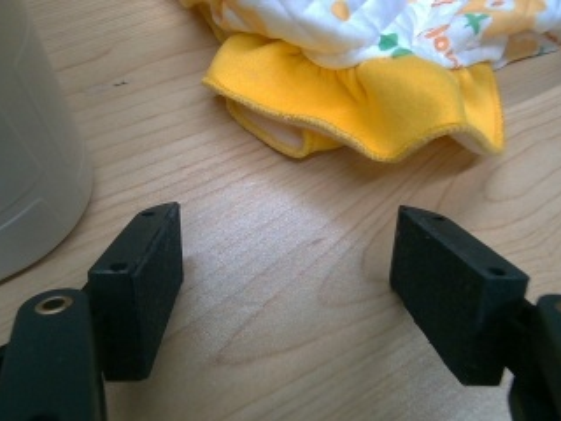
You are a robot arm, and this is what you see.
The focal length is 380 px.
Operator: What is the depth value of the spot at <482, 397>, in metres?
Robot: 0.098 metres.
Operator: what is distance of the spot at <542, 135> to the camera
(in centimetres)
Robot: 14.5 centimetres.
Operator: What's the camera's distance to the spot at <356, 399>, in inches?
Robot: 3.7 inches.
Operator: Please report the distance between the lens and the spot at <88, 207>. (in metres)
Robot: 0.114 metres.
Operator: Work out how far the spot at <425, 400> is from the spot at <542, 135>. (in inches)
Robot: 4.2 inches.
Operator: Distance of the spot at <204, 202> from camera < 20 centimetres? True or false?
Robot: True.
